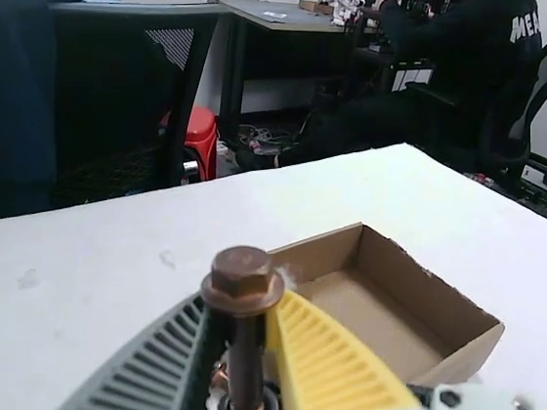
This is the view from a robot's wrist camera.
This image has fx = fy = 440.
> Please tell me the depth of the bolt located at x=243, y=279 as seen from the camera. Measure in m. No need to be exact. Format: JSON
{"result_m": 0.11}
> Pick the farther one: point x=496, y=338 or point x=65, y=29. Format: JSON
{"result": "point x=65, y=29"}
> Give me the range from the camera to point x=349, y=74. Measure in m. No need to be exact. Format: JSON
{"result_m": 1.92}
